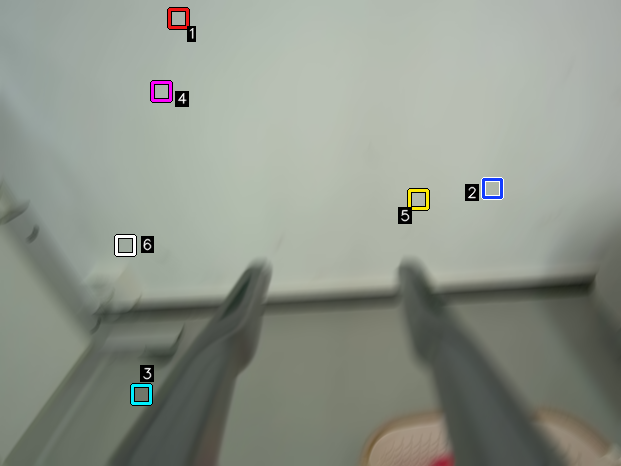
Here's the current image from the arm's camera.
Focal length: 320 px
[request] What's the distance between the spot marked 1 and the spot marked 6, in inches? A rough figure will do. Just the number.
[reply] 19
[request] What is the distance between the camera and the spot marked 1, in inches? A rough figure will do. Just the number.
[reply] 20
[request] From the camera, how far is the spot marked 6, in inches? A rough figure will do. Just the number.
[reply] 29
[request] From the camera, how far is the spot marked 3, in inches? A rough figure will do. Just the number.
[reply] 25
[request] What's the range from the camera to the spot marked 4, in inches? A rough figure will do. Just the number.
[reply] 22
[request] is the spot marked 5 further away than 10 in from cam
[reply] yes
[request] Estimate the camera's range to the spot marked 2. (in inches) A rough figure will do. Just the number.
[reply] 24
